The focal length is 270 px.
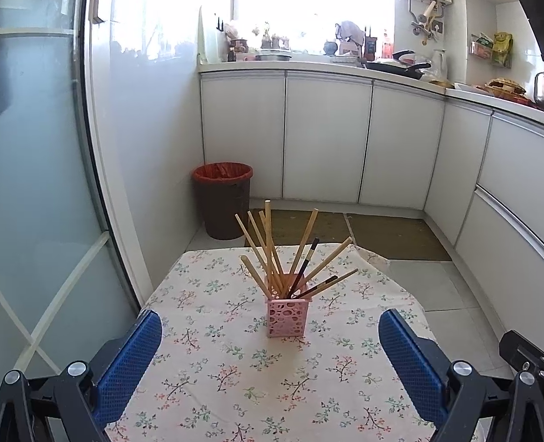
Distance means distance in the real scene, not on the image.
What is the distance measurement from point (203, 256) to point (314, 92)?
88.3 centimetres

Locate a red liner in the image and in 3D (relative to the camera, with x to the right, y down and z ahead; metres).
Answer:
[223,171], at (-0.229, -0.240, 1.254)

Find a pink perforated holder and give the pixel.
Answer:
(287,316)

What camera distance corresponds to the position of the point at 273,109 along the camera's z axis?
1.163 metres

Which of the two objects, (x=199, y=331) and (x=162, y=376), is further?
(x=199, y=331)

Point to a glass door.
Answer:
[11, 171]

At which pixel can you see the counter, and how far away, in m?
[464,95], 0.850 m

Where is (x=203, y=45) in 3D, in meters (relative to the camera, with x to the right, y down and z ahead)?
(-0.313, -0.821, 1.023)

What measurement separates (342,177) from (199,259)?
898 millimetres

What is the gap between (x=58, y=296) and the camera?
0.927 feet

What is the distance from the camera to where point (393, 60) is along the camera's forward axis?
1179 millimetres

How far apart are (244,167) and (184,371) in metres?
0.979

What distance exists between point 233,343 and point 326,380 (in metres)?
0.178

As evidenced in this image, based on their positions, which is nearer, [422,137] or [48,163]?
[48,163]

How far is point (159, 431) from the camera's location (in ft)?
0.924

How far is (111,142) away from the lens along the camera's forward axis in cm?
40.4

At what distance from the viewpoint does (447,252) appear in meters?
1.126

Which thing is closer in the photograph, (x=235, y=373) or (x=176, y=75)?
(x=235, y=373)

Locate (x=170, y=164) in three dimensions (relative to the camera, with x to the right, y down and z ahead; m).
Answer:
(-0.374, -0.211, 0.927)

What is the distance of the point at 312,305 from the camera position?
21.03 inches

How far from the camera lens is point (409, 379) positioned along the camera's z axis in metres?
0.075

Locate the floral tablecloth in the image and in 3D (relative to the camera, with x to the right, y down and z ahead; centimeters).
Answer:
(254,410), at (-2.7, 28.6, 33.1)
